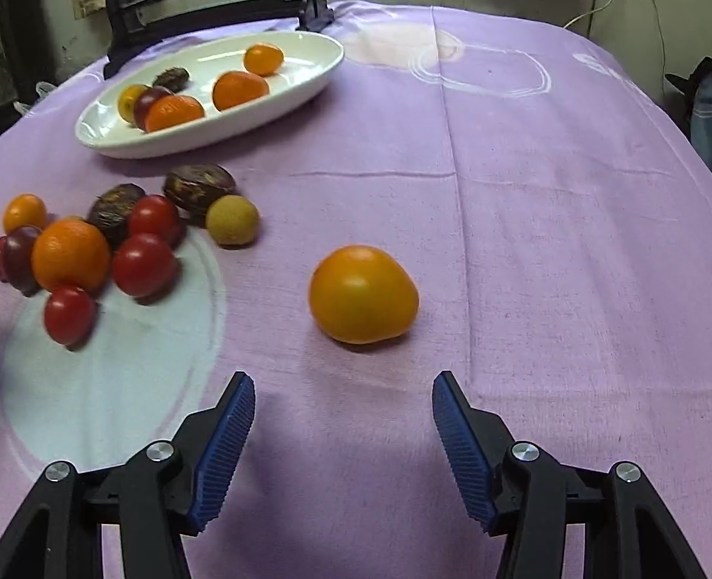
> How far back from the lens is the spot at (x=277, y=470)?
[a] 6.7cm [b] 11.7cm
b
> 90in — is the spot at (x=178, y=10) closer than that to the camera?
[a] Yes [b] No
a
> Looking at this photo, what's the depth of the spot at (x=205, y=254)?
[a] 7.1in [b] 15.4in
a
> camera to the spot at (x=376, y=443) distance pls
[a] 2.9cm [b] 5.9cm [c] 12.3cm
c
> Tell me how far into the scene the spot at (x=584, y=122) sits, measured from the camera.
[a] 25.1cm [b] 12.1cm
a
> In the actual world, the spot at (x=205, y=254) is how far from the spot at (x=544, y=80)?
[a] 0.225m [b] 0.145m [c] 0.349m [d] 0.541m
c
